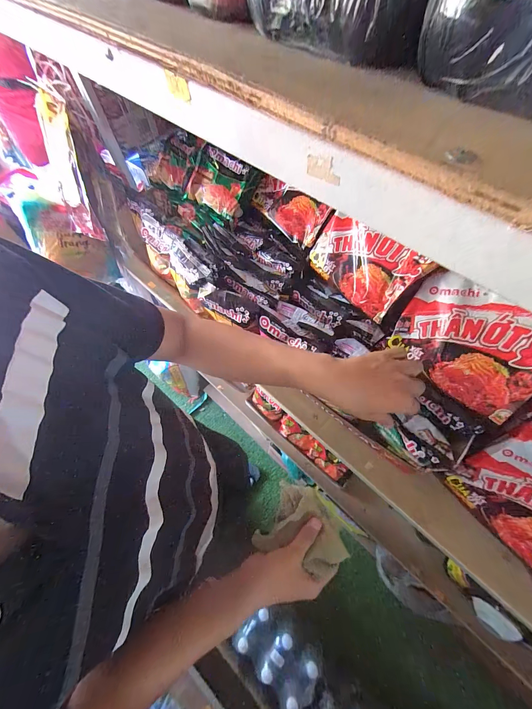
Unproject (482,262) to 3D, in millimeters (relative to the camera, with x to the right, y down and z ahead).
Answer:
(93, -40, 117)

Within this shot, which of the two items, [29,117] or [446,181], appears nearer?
[446,181]

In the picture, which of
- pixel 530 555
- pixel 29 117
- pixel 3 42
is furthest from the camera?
pixel 29 117

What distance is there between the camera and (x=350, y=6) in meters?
0.127

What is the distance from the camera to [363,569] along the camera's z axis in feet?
3.444

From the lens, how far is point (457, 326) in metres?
0.363

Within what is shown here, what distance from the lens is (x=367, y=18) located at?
0.424ft

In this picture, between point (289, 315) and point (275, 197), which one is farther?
point (275, 197)

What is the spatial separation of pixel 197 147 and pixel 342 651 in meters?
1.490

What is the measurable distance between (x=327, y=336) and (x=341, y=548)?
29.2cm

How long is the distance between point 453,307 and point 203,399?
4.077 ft

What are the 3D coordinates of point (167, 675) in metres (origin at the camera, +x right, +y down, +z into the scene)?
(-0.105, 0.343, 0.293)

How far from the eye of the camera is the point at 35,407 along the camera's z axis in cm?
19.1

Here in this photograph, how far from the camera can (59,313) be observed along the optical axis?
0.761ft

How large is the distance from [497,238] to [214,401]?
1.385 metres

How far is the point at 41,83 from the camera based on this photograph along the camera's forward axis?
496 millimetres

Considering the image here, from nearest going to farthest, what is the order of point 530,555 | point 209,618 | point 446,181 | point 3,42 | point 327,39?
point 446,181
point 327,39
point 209,618
point 530,555
point 3,42

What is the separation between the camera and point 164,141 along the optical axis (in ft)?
1.920

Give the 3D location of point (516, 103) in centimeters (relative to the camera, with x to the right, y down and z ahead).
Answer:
(10.4, -10.4, 11.4)

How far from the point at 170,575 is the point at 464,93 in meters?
0.499

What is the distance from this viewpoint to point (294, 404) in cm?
50.1

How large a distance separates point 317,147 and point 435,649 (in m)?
1.357

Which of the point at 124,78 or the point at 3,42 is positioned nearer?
the point at 124,78
